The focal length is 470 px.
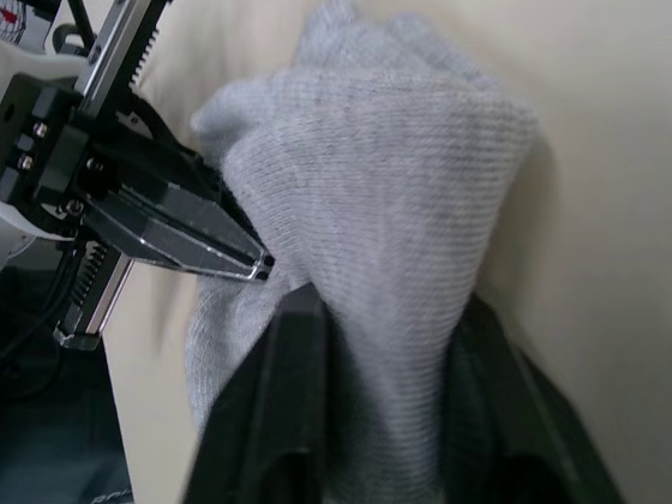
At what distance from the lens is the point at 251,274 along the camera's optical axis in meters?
0.113

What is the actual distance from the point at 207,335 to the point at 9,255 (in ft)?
0.513

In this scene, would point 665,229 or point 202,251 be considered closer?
point 665,229

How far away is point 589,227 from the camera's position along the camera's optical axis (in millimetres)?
76

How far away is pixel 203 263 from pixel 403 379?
6.7 cm

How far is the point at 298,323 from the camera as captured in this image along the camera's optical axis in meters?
0.072

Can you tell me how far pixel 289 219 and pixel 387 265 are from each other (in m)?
0.025

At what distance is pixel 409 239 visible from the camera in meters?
0.067

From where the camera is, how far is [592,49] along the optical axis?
3.20 inches

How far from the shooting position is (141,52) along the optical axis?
0.143 metres

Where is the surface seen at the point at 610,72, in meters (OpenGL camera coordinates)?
(0.047, 0.031, -0.078)

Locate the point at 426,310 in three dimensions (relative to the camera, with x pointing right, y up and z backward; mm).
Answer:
(13, -9, -69)

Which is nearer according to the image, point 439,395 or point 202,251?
point 439,395

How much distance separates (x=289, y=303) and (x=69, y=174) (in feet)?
0.298

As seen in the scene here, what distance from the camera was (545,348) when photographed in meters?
0.077

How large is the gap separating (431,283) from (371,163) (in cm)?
2.0

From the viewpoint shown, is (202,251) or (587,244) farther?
(202,251)

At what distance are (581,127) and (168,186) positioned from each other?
0.329ft

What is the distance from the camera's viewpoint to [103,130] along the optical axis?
0.137 meters

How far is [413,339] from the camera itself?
0.228 feet

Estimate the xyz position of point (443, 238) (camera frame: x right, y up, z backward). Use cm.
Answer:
(1.6, 0.2, -6.7)
